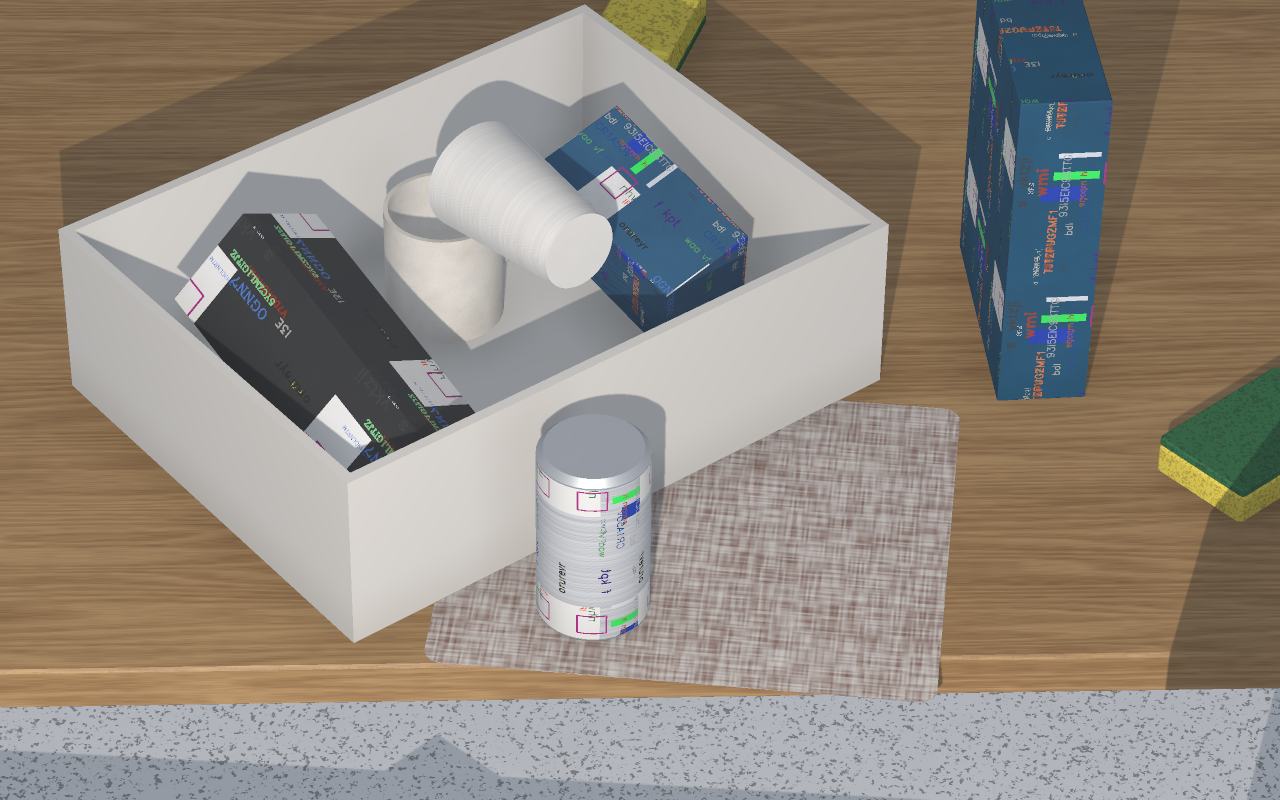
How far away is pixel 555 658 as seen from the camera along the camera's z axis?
8.309 feet

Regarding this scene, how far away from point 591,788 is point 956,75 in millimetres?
803

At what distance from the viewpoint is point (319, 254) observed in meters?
2.61

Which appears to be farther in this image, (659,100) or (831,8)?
(831,8)

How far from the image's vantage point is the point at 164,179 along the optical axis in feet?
9.49

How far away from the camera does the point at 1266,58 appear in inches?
118.75

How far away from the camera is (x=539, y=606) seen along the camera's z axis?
100.42 inches

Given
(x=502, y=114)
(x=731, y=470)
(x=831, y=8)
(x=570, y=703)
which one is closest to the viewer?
(x=731, y=470)

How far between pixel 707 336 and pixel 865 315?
133 millimetres

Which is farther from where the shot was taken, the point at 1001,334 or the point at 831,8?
the point at 831,8

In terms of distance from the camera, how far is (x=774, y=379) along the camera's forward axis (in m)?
2.67

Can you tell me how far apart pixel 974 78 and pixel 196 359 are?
53.3 cm

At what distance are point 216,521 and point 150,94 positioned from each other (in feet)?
1.47

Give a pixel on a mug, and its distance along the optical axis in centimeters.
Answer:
(437, 270), 271.9 centimeters

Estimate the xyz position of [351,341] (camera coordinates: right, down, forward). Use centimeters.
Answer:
(-16.7, -3.4, 255.7)

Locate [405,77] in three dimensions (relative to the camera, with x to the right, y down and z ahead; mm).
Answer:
(-159, -219, 2987)

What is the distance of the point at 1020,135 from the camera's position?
2.60 m

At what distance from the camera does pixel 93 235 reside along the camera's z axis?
266.0cm

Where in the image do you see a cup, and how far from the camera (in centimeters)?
(518, 205), 263.8 centimeters
